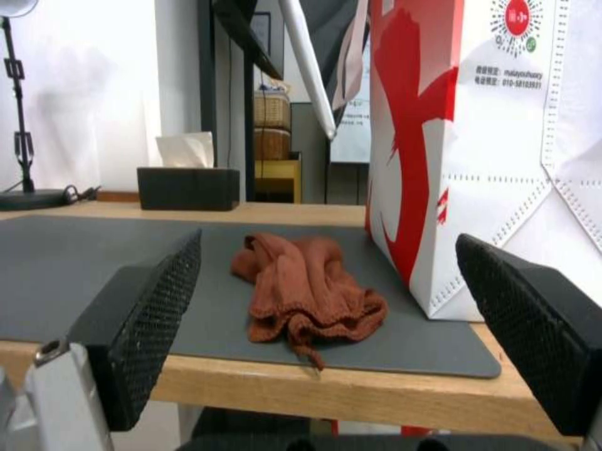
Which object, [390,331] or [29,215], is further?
[29,215]

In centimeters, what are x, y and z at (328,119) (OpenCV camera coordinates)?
(8.7, -25.8, 98.4)

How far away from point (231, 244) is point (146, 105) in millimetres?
581

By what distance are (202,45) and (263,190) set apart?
1453mm

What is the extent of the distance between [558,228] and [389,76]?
200 millimetres

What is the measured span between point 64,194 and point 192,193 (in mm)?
352

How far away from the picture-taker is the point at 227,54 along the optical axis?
1111 mm

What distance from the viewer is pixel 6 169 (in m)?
1.020

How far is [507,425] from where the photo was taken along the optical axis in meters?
0.211

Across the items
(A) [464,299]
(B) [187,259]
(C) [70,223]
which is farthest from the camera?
(C) [70,223]

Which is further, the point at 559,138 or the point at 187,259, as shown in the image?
the point at 559,138

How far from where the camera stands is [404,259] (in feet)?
1.119

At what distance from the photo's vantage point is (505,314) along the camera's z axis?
0.310ft

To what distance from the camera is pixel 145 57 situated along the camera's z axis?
0.884 m

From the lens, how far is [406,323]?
287 mm

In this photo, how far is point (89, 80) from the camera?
90.6 cm

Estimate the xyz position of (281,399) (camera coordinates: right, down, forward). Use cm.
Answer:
(-1.6, 9.8, 22.9)

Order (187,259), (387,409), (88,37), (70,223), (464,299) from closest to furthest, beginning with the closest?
1. (187,259)
2. (387,409)
3. (464,299)
4. (70,223)
5. (88,37)

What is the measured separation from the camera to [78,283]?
0.362 metres

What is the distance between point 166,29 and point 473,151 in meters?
0.943

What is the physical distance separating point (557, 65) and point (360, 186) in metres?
2.441

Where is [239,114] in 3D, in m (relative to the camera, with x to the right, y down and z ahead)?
(-0.259, -0.346, 1.262)

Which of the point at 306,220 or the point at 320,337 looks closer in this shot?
the point at 320,337
